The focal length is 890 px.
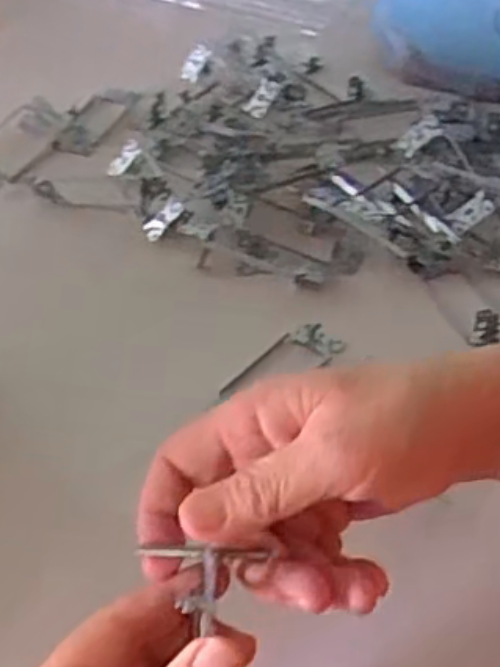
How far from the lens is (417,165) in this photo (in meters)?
0.693

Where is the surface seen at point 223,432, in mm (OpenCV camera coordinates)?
(-10, 39, 349)

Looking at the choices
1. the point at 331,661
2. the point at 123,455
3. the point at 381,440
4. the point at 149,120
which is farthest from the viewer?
the point at 149,120

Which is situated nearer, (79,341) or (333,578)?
(333,578)

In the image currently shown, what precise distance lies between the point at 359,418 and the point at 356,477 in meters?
0.022

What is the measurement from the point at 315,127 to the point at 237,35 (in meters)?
0.175

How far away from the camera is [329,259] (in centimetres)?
63.6

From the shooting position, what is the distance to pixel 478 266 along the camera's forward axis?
634 millimetres

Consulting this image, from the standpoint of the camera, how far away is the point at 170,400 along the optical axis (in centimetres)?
55.3

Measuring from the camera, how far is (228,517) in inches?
12.77

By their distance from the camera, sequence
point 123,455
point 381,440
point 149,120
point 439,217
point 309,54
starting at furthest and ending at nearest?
1. point 309,54
2. point 149,120
3. point 439,217
4. point 123,455
5. point 381,440

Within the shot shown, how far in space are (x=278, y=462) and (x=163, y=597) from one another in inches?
2.69

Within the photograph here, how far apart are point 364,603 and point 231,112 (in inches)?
21.74

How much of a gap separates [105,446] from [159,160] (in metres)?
0.270

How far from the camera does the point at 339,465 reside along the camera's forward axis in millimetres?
321

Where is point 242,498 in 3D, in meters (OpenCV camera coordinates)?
(-0.003, 0.061, 0.326)

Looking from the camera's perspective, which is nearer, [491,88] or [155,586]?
[155,586]

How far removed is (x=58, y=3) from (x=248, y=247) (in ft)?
1.548

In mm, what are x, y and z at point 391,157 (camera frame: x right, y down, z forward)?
(114, -140, 721)

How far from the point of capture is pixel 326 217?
66.0 centimetres

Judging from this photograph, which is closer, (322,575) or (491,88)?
(322,575)

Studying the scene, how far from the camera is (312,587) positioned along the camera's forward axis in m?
0.324

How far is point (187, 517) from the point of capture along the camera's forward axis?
32.4 cm
